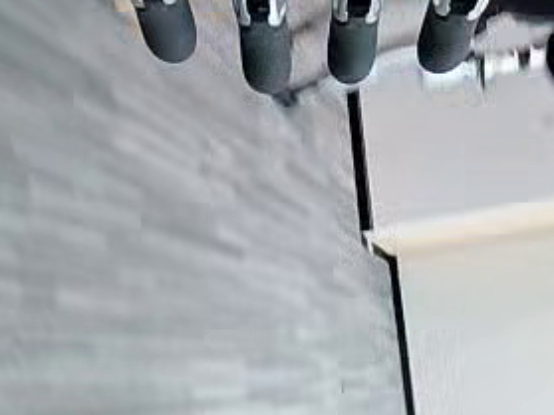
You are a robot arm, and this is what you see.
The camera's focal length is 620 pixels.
**Question:** So how far away from us is point x=215, y=352 in this picture? I need it in metres.
**Answer:** 1.261 m.

**Question:** Work out whether point x=72, y=269 or point x=179, y=310 is the more distant one.
**Answer:** Point x=179, y=310.

**Question:** Would point x=108, y=34 be more than 2 m from the camera in this shot? Return a boolean.
**Answer:** False

